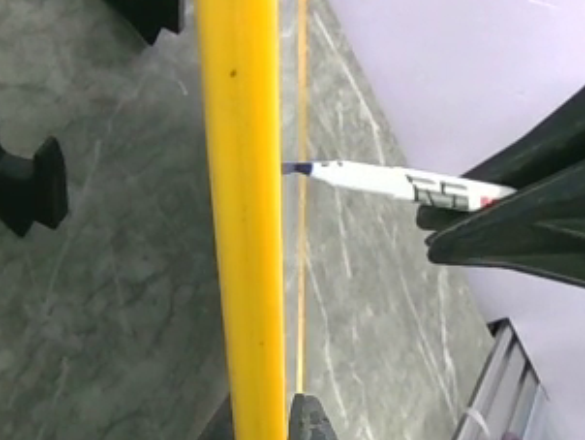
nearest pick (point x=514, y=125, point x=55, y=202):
Point x=55, y=202.
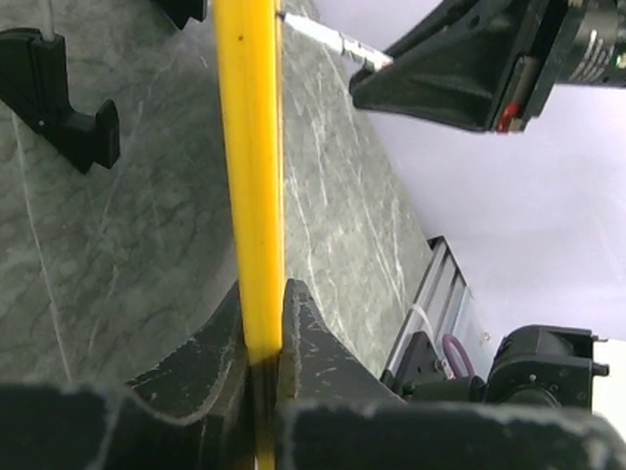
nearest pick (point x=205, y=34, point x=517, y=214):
Point x=205, y=34.
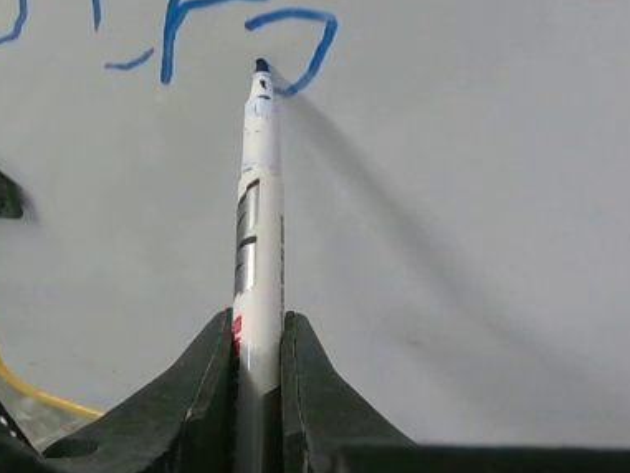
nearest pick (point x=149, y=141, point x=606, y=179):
Point x=606, y=179.
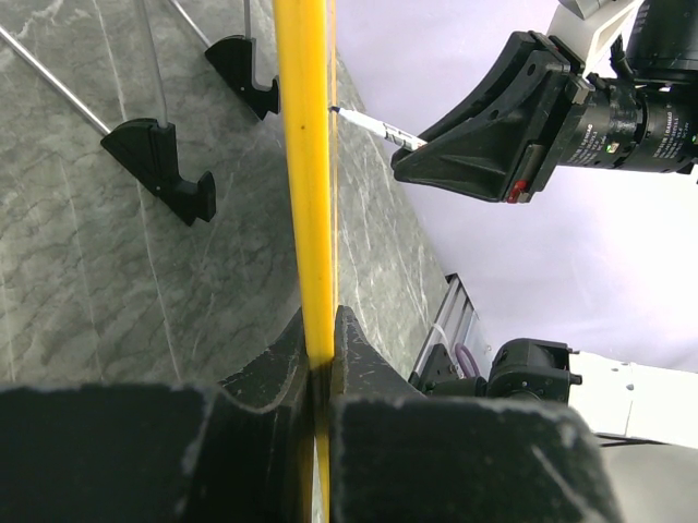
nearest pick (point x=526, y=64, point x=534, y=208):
Point x=526, y=64.
